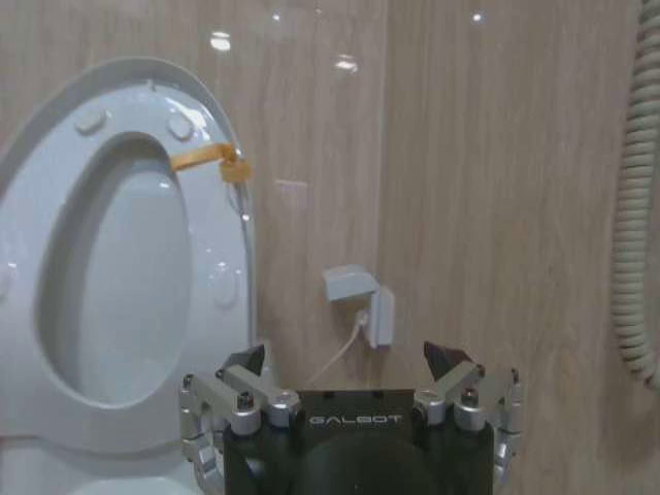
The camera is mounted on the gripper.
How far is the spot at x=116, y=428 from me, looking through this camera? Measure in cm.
41.1 centimeters, roughly.
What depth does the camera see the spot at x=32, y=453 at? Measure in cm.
Around 41.0 centimeters.
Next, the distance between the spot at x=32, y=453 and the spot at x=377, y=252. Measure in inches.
Around 27.1 inches, point to point.
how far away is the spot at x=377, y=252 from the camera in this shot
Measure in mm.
Roughly 859 millimeters.
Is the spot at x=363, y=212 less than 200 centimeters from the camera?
Yep.
